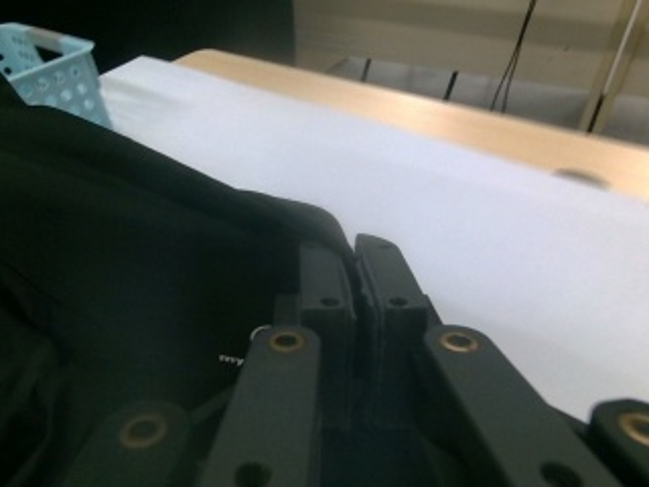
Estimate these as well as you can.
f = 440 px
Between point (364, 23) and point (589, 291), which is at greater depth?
The more distant is point (364, 23).
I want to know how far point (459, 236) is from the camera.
Somewhere near 0.29 m.
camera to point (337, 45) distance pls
Maybe 1.59 m.
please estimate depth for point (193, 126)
Roughly 0.43 m from the viewpoint.
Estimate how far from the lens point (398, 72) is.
Around 1.74 m.
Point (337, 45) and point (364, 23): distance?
roughly 0.14 m
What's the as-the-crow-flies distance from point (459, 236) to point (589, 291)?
approx 0.08 m
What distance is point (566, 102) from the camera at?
1.44 m or so.
